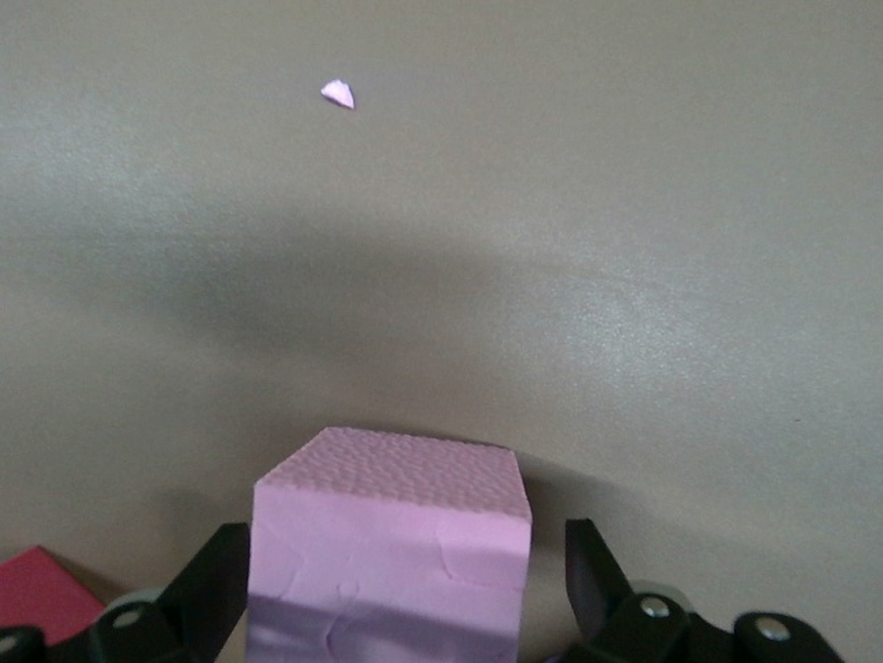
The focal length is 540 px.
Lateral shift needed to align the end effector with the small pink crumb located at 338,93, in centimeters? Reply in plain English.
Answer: The left-right offset of the small pink crumb located at 338,93 with respect to the end effector is 2.2 cm left.
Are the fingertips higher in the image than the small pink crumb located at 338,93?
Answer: No.
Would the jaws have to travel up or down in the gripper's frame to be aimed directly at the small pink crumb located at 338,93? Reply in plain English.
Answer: In the end effector's frame, pointing straight at the small pink crumb located at 338,93 requires the gripper to move up.
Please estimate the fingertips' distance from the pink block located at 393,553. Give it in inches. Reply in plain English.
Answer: From the fingertips, the distance to the pink block located at 393,553 comes to 2.3 in.
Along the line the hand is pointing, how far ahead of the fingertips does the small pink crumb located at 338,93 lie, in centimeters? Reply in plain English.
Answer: The small pink crumb located at 338,93 lies ahead of the gripper tips, along the gripper axis, by 1.7 cm.
